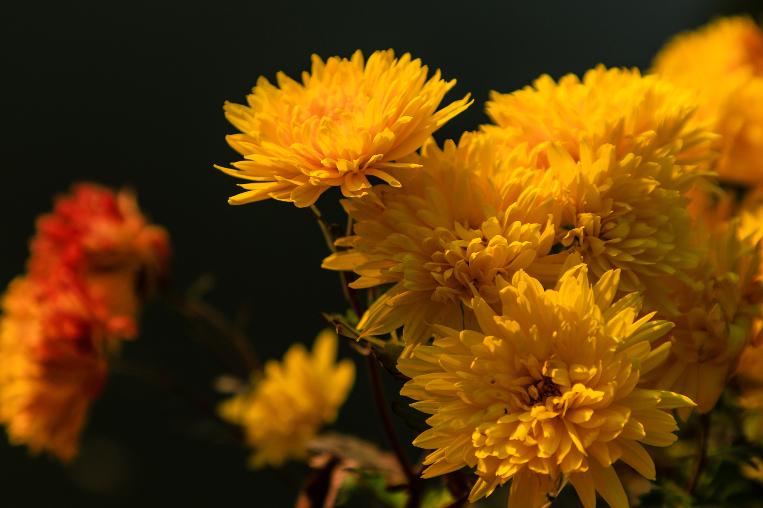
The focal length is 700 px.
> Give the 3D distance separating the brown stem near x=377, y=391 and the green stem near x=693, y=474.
81 mm
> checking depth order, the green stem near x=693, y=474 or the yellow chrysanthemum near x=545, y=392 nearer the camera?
the yellow chrysanthemum
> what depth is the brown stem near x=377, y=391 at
170 mm
